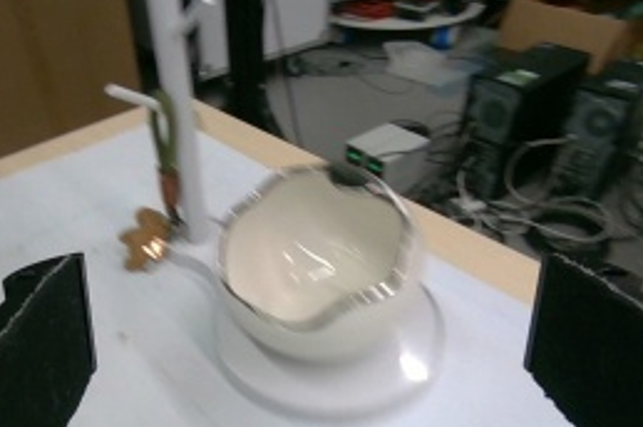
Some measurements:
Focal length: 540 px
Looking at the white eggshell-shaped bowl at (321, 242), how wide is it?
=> around 12.5 cm
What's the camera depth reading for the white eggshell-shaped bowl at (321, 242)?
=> around 38.0 cm
